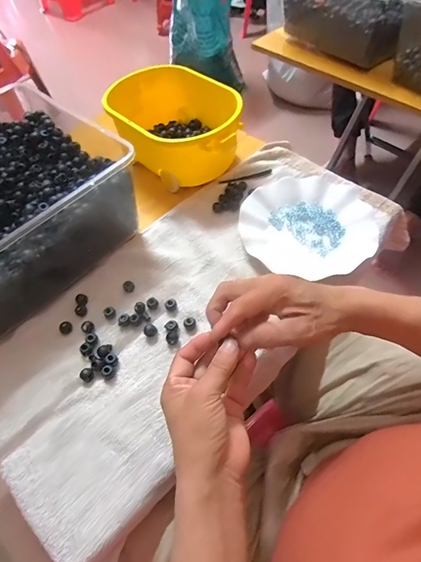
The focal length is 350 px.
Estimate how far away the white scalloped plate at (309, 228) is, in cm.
49.5
